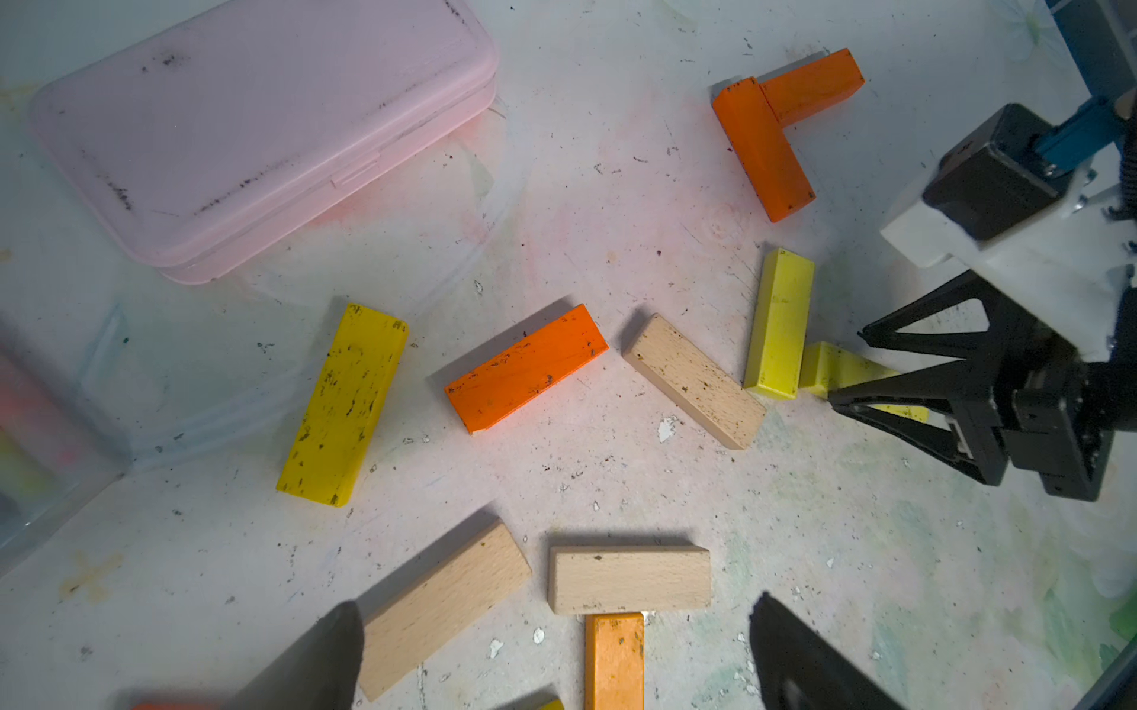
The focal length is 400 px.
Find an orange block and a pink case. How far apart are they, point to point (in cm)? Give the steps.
Orange block: pixel (487, 393), depth ≈ 20.6 cm
Pink case: pixel (222, 129), depth ≈ 17.8 cm
Gap in the image plane ≈ 15.9 cm
Depth gap = 20.6 - 17.8 = 2.8 cm
Distance = √(gap in the image plane² + depth gap²) = √(15.9² + 2.8²) = 16.1 cm
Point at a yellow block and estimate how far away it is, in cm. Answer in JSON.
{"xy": [341, 418], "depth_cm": 18.9}
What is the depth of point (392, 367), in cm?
19.9
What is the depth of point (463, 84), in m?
0.208
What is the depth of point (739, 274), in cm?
26.4
